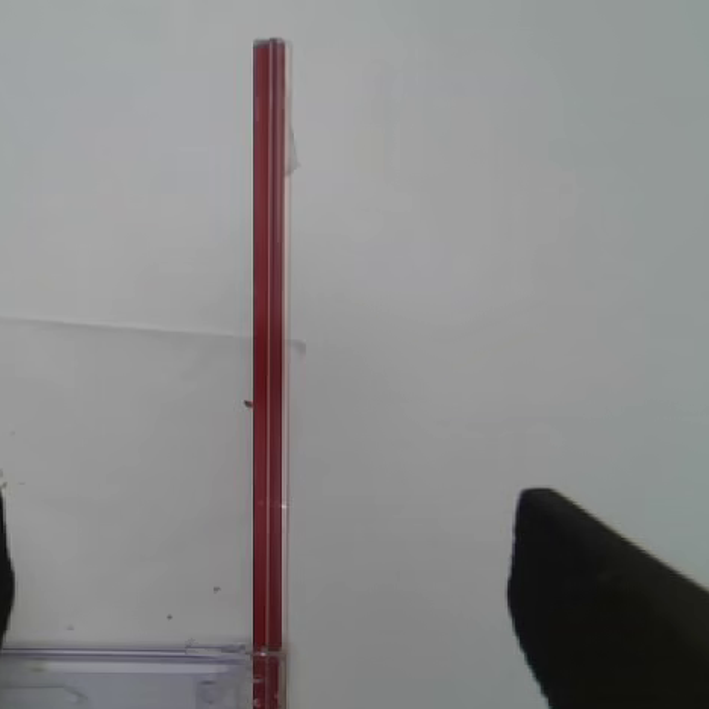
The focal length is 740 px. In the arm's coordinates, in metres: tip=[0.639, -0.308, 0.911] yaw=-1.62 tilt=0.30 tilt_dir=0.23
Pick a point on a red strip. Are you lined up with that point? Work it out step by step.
Red strip: pixel (270, 349)
Going straight down, the gripper lands at: (291, 397)
Gap right in the image: about -0.007 m
Gap up in the image: about 0.018 m
Image right, in the arm's axes = (cos(yaw), sin(yaw)) = (cos(-1.62), sin(-1.62)) = (-0.049, -0.999)
Image up, in the arm's axes = (-sin(yaw), cos(yaw)) = (0.999, -0.049)
Move = gap right * image right + gap up * image up = -0.007 * (-0.049, -0.999) + 0.018 * (0.999, -0.049) = (0.018, 0.006) m
New position = tip + move = (0.639, -0.308) + (0.018, 0.006) = (0.657, -0.302) m
Length of the move = sqrt(0.018^2 + 0.006^2) = 0.019 m
Lined up (within 0.02 m)? 0.019 < 0.02, so yes
